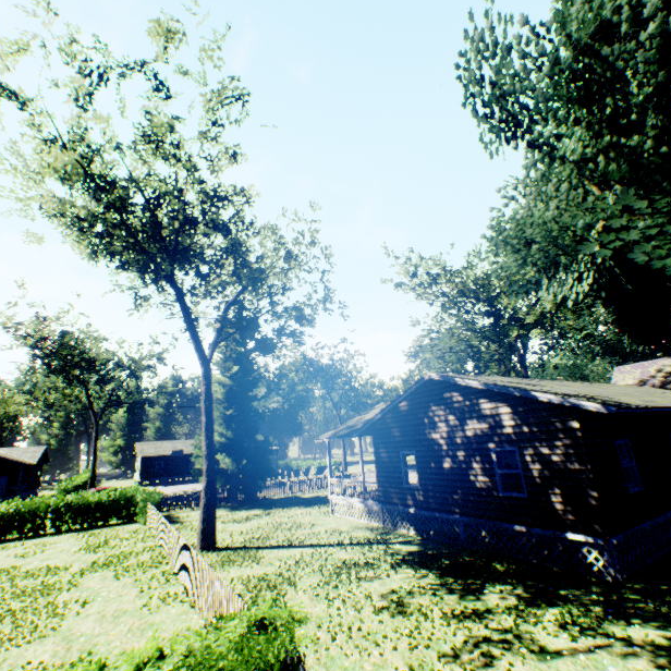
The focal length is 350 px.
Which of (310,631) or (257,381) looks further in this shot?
(257,381)

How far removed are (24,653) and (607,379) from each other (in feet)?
291

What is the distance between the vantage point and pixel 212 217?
45.9 ft

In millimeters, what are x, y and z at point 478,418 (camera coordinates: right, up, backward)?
(5456, -3201, -13215)

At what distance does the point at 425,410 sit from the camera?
15571mm

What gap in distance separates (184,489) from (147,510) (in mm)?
24085

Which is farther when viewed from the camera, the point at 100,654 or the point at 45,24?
the point at 45,24

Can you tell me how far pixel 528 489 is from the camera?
11353 millimetres

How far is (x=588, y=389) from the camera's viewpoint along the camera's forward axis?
15252 millimetres

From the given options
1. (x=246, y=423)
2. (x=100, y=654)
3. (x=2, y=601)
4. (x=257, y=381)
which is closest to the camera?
(x=100, y=654)

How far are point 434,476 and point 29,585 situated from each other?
51.1ft

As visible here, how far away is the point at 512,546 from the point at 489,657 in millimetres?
7500

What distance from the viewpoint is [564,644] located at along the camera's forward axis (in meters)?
6.77

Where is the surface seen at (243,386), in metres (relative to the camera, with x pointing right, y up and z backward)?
(-7.92, -4.42, -30.05)

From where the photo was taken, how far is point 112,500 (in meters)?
23.9

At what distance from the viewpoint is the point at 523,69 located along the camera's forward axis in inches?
358

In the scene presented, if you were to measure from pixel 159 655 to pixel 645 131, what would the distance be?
64.1ft

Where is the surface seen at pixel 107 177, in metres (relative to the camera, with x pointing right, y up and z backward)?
(-11.51, 7.96, -17.73)

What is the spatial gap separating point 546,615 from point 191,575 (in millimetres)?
9345

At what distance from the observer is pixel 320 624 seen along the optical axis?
8118 mm

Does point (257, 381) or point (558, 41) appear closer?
point (558, 41)

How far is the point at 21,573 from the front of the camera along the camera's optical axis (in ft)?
45.6

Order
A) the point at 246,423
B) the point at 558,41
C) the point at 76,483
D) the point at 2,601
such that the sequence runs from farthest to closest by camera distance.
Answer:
the point at 76,483, the point at 246,423, the point at 2,601, the point at 558,41
